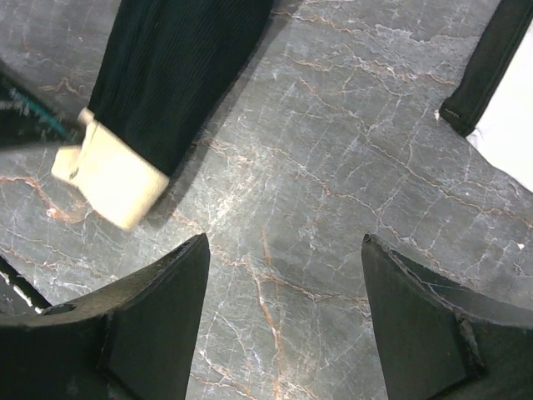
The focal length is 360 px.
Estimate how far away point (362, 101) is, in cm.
19.8
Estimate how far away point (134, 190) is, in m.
0.196
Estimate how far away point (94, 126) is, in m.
0.201
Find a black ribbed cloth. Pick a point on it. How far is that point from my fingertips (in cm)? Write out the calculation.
Where the fingertips would meet: pixel (285, 241), depth ~ 15.0 cm
Black ribbed cloth: pixel (181, 45), depth ~ 19.1 cm
Forward = object depth - fingertip depth = 19.1 - 15.0 = 4.1 cm
Right of the fingertips ~ -5.6 cm
Down from the fingertips ~ -10.0 cm
Straight-line distance = sqrt(forward**2 + right**2 + down**2) = sqrt(4.1**2 + (-5.6)**2 + (-10.0)**2) = 12.2 cm
